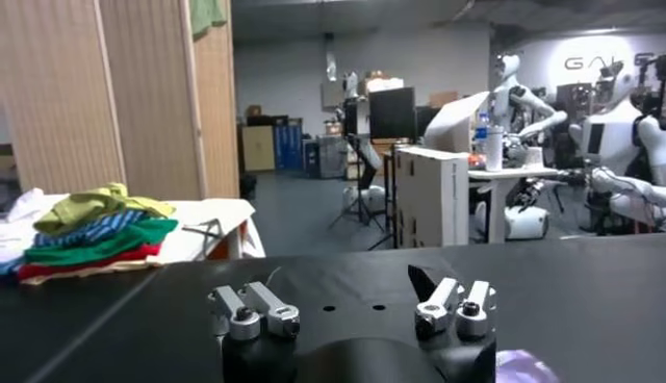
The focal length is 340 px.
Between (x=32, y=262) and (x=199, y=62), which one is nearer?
(x=32, y=262)

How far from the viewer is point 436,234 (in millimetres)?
1452

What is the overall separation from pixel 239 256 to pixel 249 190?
161.13 inches

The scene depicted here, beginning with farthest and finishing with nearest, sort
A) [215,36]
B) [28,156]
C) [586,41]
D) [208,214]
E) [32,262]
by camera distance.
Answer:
1. [586,41]
2. [215,36]
3. [28,156]
4. [208,214]
5. [32,262]

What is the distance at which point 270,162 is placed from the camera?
790.3 cm

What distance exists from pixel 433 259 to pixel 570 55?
783.0 centimetres

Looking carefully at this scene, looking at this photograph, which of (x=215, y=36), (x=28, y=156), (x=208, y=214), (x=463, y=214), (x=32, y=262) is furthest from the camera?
(x=215, y=36)

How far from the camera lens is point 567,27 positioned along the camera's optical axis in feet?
20.817

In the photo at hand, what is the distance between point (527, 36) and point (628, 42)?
170.7 cm

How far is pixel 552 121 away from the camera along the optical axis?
2487 mm

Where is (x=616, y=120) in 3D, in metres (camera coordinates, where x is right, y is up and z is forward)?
(1.437, 0.366, 1.719)

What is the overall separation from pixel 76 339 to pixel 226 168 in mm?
2093

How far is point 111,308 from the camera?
1.622ft

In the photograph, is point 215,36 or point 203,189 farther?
point 215,36

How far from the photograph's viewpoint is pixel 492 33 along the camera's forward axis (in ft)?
21.834

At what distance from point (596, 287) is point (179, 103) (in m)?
2.087

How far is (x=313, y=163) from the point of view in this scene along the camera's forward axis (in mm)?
7154

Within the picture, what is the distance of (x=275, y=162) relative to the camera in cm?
790.5

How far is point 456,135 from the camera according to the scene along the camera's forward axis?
2.563 metres

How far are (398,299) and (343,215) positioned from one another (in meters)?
3.418

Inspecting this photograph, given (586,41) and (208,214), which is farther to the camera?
(586,41)

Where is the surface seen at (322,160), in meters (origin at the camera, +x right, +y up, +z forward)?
(-0.218, 0.601, 6.545)

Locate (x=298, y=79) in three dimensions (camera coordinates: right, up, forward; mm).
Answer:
(-770, 2450, 7437)
